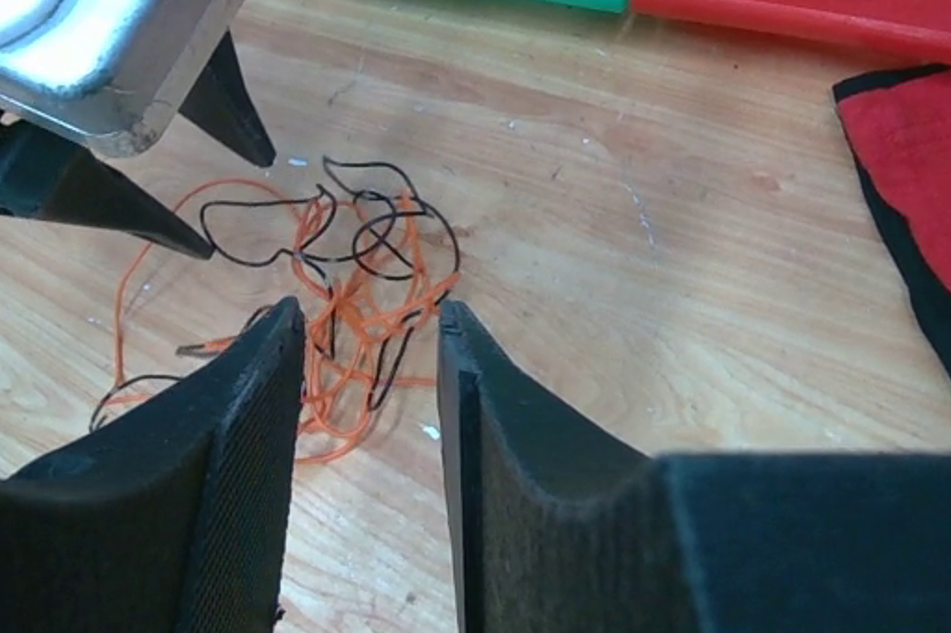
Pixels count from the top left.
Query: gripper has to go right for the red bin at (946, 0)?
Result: Yes
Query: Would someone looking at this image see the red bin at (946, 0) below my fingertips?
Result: No.
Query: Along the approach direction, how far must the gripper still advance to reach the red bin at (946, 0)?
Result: For the fingertips to be even with the red bin at (946, 0), the arm must advance 4.9 inches.
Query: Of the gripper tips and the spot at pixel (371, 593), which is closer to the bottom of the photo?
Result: The spot at pixel (371, 593) is nearer the bottom of the photo than the gripper tips.
